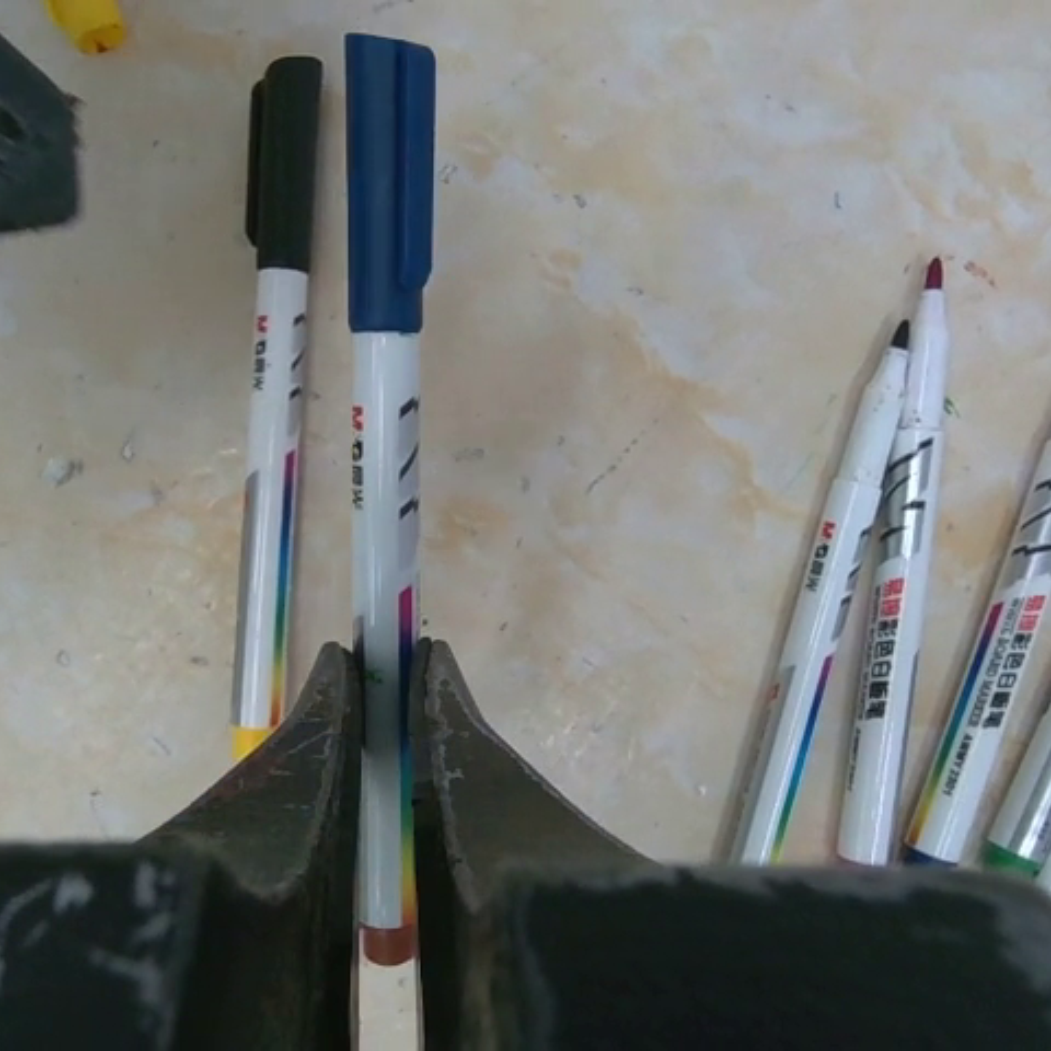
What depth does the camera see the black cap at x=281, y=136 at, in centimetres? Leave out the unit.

18.5

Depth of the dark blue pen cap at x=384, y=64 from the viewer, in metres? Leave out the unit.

0.127

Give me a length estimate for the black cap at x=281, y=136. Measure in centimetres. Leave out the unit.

4.1

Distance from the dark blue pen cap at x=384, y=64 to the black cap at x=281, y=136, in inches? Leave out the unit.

2.5

